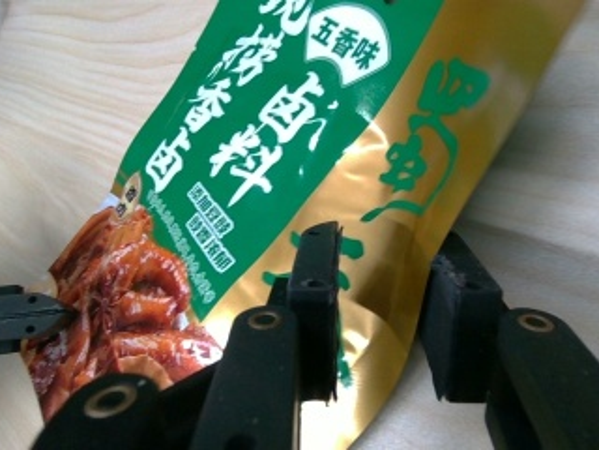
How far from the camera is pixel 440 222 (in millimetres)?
103

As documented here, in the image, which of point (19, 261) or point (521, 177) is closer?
point (521, 177)

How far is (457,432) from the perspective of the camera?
9.6 cm

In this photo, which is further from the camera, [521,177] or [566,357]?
[521,177]

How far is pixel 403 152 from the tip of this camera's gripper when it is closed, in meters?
0.03

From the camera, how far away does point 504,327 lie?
2.56 inches

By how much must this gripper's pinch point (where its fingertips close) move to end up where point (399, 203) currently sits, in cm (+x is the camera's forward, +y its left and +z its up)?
(0.0, -0.9, 1.5)

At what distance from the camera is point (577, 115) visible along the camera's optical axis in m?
0.10

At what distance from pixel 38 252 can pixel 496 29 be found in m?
0.24

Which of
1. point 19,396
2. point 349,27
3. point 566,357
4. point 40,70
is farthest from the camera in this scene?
point 40,70

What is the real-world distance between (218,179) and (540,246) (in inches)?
4.15

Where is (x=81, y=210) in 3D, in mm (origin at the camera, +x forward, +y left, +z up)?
(217, 111, 7)

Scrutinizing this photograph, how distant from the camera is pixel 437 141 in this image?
0.354 feet

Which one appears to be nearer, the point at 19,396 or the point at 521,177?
the point at 521,177

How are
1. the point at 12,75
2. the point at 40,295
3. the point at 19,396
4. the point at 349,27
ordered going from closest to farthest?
1. the point at 349,27
2. the point at 40,295
3. the point at 19,396
4. the point at 12,75

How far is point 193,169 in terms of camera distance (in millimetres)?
157

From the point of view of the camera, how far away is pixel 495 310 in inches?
2.72

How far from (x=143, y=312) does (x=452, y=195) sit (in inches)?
4.52

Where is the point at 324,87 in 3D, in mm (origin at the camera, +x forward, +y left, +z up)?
(135, -9, 46)

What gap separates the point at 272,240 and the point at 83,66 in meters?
0.20

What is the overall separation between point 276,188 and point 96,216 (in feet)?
0.37

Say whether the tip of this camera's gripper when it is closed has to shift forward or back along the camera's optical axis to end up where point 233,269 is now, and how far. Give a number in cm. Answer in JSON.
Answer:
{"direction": "forward", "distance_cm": 2.4}

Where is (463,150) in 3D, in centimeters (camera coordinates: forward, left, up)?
(10.4, -4.4, 2.0)

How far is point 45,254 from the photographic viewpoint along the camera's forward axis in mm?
228

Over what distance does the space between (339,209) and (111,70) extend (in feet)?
0.59

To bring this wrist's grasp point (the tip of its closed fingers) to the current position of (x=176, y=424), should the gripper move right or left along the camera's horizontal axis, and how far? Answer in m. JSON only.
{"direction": "left", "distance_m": 0.038}

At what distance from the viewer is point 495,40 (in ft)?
0.33
